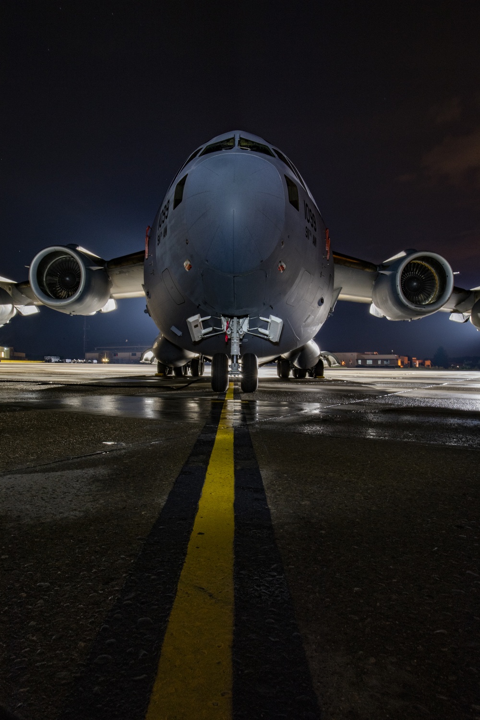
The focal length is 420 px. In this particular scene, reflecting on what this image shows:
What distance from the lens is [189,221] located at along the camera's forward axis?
237 inches

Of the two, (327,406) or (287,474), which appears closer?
(287,474)

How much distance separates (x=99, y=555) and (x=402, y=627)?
0.87 m

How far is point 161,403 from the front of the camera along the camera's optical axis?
591 centimetres

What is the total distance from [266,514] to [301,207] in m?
5.88

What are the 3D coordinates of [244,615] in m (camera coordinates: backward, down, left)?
(-0.98, 0.60, -0.01)

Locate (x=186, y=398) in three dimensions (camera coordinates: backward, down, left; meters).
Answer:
(-6.78, 0.62, 0.86)

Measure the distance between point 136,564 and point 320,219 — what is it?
7.97m

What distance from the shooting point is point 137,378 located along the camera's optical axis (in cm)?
1323

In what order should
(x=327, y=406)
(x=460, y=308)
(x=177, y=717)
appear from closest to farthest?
(x=177, y=717) < (x=327, y=406) < (x=460, y=308)

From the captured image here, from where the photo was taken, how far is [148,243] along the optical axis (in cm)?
819

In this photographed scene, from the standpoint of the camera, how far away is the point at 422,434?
3.57 m

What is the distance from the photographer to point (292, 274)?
22.1ft

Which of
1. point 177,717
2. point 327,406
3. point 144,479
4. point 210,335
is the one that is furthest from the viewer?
point 210,335

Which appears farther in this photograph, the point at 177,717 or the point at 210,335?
the point at 210,335

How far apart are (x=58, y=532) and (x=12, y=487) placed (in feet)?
2.16

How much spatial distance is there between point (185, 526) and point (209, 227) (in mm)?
4924

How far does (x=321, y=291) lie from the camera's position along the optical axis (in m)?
8.12

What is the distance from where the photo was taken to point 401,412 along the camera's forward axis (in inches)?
206

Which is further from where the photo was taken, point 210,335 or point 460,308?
point 460,308

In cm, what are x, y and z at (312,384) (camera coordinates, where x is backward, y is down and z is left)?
(-1125, 66, -194)

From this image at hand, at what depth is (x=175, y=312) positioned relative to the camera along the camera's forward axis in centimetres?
761

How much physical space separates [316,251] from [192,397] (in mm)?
3382
